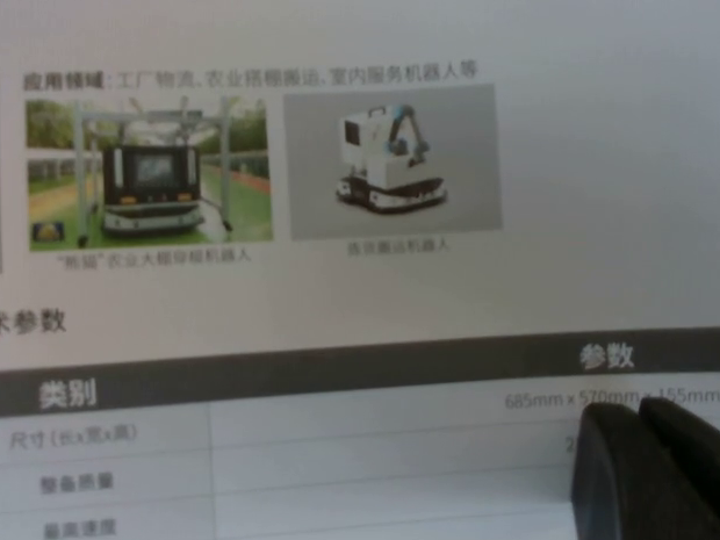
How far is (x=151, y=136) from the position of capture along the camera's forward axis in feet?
0.378

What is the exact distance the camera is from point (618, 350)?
0.381ft

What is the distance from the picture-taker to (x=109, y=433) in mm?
113

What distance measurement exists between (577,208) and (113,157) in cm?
7.7

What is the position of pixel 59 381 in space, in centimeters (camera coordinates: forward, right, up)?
(11.4, -4.9, -1.8)

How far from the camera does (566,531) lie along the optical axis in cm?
11.4

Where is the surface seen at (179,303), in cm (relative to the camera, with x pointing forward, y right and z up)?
(11.4, -3.0, -0.6)

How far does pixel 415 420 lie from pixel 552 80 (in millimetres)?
62

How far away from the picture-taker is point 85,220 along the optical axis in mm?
116

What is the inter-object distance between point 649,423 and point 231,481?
0.211 feet

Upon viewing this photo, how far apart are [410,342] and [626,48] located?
0.205 ft

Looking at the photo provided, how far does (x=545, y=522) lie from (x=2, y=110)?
11.1 centimetres

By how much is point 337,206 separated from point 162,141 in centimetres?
3.1

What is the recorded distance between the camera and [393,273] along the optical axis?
115mm

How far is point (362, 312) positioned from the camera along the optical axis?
0.376ft

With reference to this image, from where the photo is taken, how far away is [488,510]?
0.374 feet

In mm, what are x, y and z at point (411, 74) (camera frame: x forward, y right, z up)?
(117, 9, 33)

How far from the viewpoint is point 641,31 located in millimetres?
120
